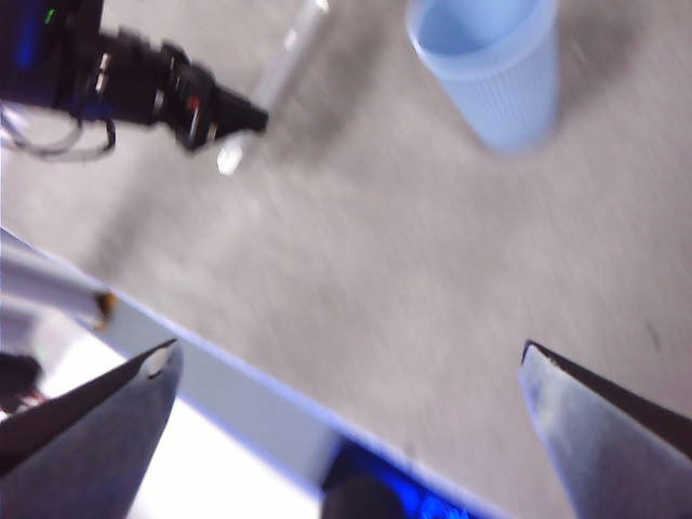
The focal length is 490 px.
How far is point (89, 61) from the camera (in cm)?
31.4
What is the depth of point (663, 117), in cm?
31.5
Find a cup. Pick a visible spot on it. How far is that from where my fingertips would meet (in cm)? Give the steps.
Where the fingertips would meet: pixel (354, 352), depth ≈ 13.4 cm
Cup: pixel (493, 68), depth ≈ 25.9 cm
Forward = object depth - fingertip depth = 25.9 - 13.4 = 12.5 cm
Right of the fingertips ≈ 7.4 cm
Down from the fingertips ≈ -12.6 cm
Total distance = √(forward² + right² + down²) = √(12.5² + 7.4² + (-12.6)²) = 19.2 cm
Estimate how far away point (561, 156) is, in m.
0.34
